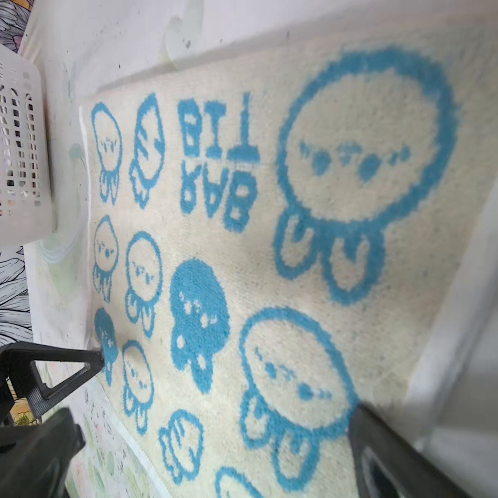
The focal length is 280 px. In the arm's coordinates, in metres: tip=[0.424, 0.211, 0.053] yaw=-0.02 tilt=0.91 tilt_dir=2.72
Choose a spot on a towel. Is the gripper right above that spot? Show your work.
Towel: at (292, 172)
Where the gripper would land: (278, 380)
Offset right in the picture: about 0.003 m
Offset up in the picture: about 0.080 m
Picture right, in the arm's axes = (cos(yaw), sin(yaw)) = (cos(-0.02), sin(-0.02)) = (1.000, -0.020)
Picture up, in the arm's axes = (-sin(yaw), cos(yaw)) = (0.020, 1.000)
Move = offset right * picture right + offset up * picture up = 0.003 * (1.000, -0.020) + 0.080 * (0.020, 1.000) = (0.005, 0.080) m
Target = tip + move = (0.424, 0.211) + (0.005, 0.080) = (0.429, 0.291) m
Distance to move = sqrt(0.005^2 + 0.080^2) = 0.080 m
Lined up (within 0.02 m)? 0.080 >= 0.02, so no
